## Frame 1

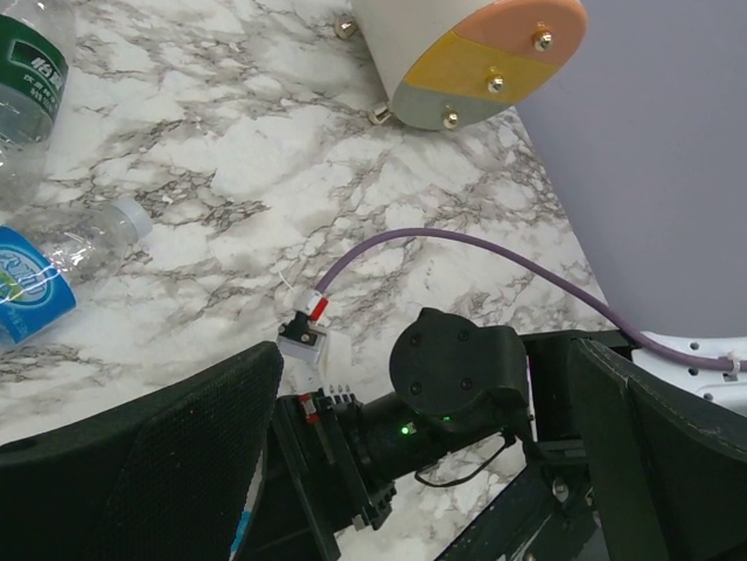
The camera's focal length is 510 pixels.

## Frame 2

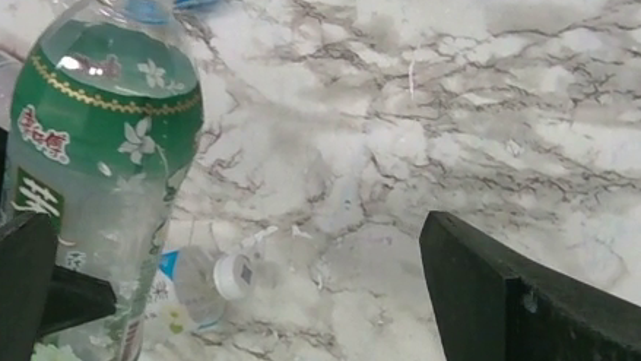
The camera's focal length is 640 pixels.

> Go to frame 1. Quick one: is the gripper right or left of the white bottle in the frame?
right
